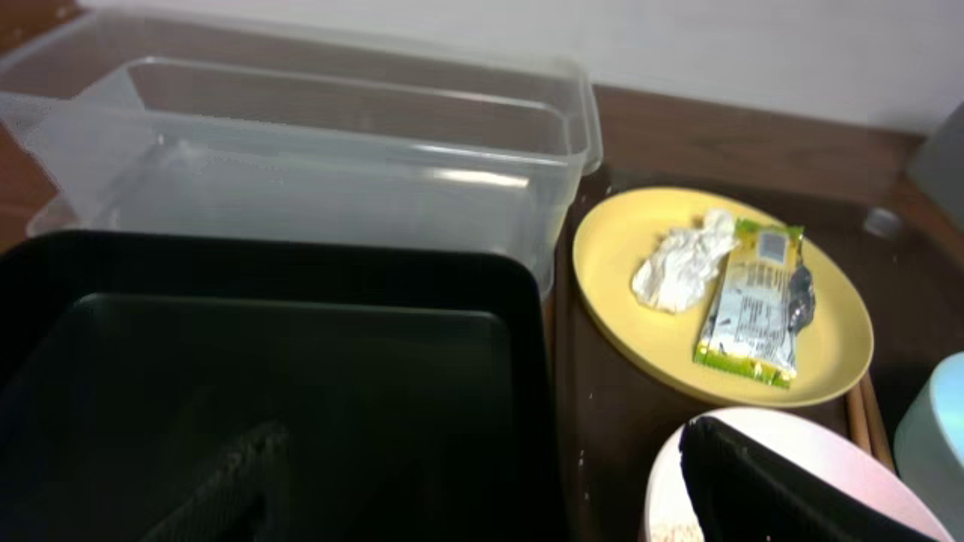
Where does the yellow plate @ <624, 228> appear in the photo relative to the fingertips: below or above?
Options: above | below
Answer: above
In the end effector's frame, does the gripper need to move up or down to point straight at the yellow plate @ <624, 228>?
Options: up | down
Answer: down
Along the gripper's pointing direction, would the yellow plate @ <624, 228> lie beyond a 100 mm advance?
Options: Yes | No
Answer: Yes
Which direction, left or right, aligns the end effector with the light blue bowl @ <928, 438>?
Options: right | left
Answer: right
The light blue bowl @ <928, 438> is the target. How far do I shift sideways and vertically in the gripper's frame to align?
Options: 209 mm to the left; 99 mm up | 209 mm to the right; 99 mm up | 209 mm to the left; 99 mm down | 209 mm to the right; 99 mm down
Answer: 209 mm to the right; 99 mm down
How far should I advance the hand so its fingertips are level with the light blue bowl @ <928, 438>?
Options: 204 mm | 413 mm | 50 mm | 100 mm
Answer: 100 mm
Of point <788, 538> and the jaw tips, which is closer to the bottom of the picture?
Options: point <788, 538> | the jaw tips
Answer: point <788, 538>
